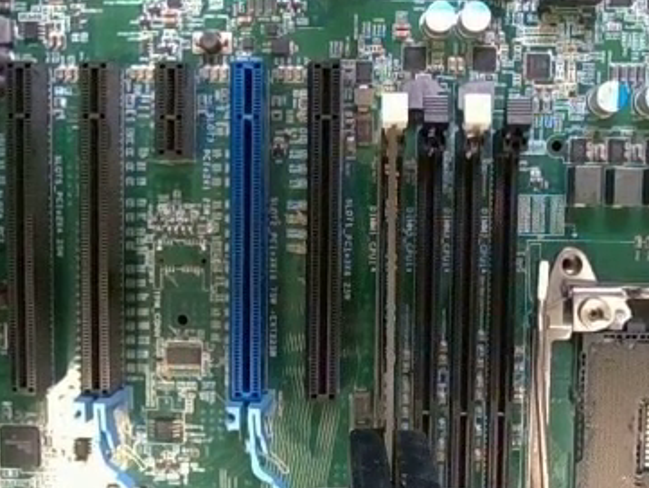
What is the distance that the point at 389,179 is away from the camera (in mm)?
189

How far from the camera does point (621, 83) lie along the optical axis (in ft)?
0.600

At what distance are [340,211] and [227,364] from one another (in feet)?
0.173

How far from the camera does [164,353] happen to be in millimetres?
197

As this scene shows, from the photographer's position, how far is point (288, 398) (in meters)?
0.196

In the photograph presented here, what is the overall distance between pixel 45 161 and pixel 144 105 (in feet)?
0.101

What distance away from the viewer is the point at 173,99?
0.187 m

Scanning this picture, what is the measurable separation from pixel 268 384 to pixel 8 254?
78mm

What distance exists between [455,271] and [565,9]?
0.076 metres

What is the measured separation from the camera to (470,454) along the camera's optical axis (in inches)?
7.61

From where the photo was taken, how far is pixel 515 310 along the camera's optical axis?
0.630 ft

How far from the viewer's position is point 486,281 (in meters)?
0.192

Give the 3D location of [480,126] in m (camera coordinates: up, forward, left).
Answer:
(0.029, 0.175, -0.039)

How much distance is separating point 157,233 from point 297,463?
0.245 feet

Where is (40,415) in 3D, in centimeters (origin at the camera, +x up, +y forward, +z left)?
(-4.8, 19.9, 8.0)

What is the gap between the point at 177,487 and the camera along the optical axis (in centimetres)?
19.8

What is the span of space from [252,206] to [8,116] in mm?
69

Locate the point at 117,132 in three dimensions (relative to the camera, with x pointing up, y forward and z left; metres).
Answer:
(0.030, 0.192, 0.056)
